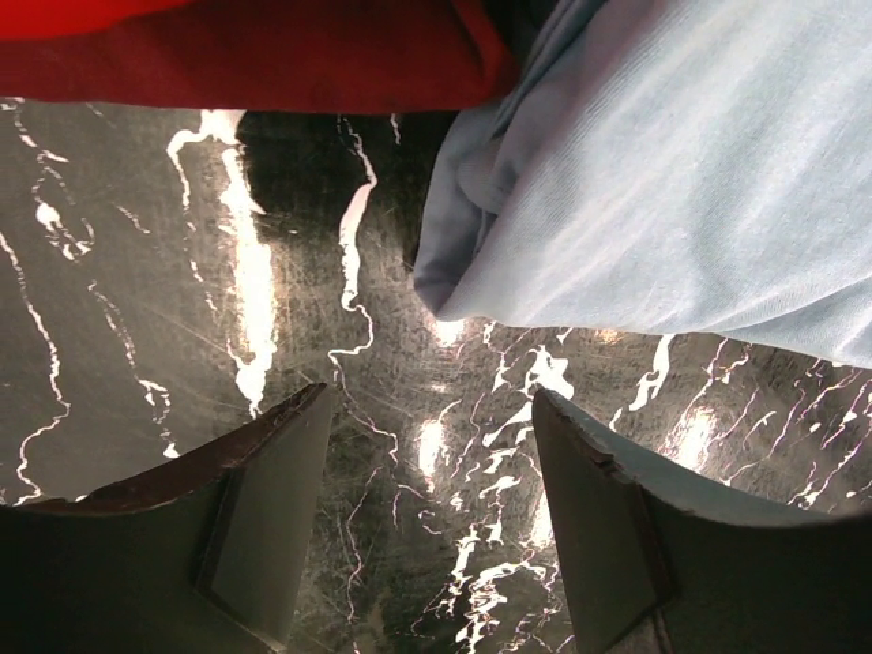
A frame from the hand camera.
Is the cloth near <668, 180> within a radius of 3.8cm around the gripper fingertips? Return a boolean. false
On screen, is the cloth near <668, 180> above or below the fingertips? above
